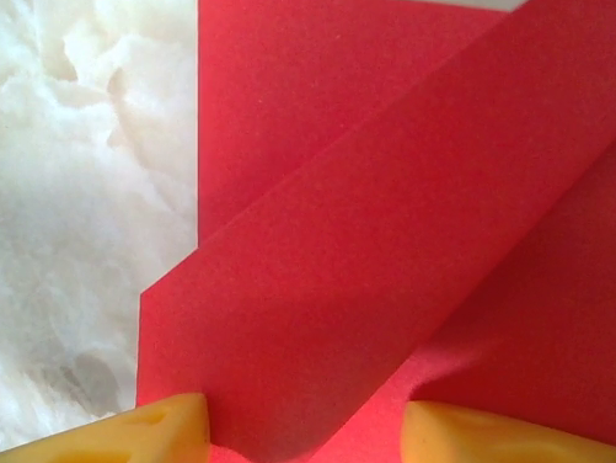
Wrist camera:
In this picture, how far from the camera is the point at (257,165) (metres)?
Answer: The point at (257,165) sits about 0.090 m away.
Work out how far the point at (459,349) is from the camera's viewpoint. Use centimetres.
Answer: That's 7.6 cm.
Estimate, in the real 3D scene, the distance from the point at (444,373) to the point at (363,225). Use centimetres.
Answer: About 2.8 cm apart.
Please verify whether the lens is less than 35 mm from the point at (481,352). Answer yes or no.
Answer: No
